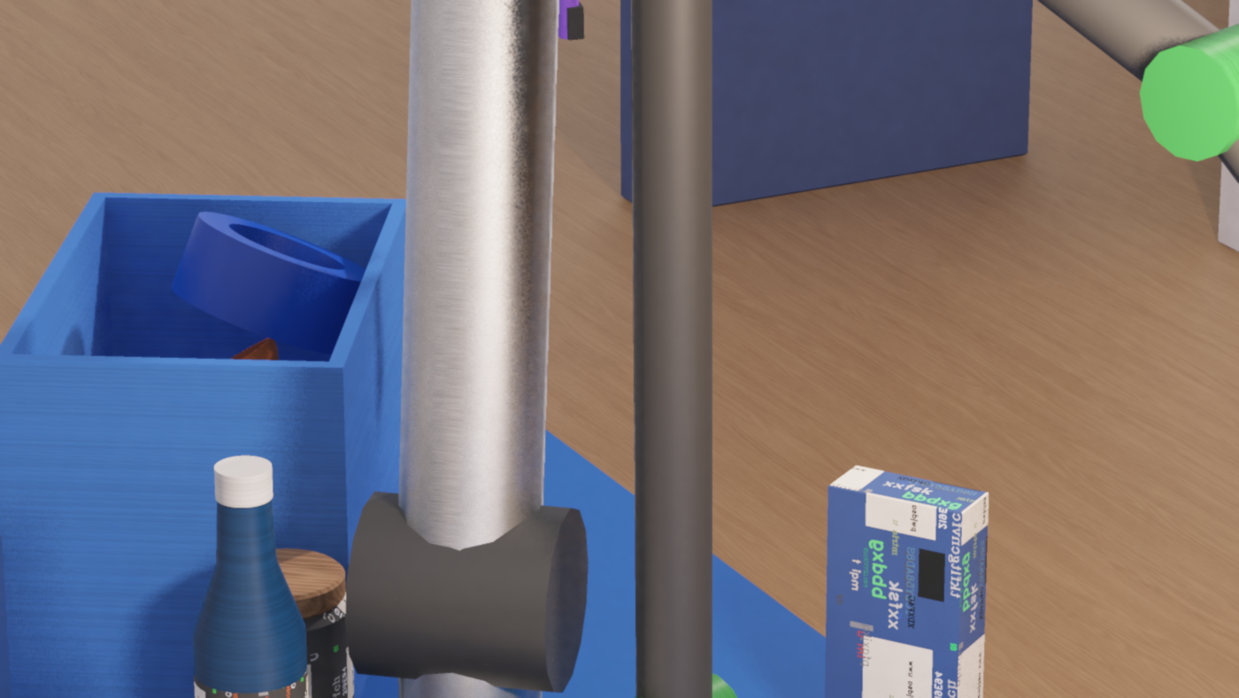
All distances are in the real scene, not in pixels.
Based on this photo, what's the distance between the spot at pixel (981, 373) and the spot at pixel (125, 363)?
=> ~2.77 meters
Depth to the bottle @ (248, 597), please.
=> ~2.20 meters
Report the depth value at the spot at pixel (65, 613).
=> ~2.43 meters
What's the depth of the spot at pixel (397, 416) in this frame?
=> ~2.62 meters
